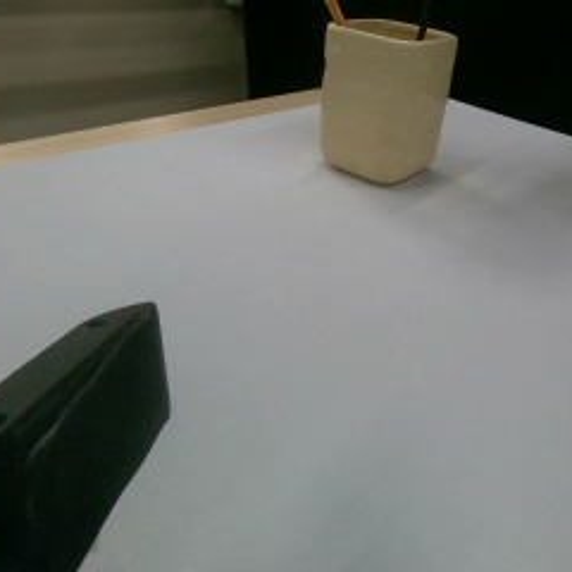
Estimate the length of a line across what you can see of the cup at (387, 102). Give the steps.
Real size ≈ 9.5 cm
Endpoints: (322, 90), (442, 113)
Size in the image = sqrt((442 - 322)^2 + (113 - 90)^2) = 122 px
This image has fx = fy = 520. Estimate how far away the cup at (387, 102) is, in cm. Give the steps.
Distance from the camera = focal length * real size / size in the image = 520 * 9.5 / 122 = 40.5 cm
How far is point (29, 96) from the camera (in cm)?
131.8
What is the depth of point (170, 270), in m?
0.293
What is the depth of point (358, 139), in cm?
39.9
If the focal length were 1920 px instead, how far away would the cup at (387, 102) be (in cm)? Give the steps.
Distance from the camera = focal length * real size / size in the image = 1920 * 9.5 / 122 = 149.5 cm
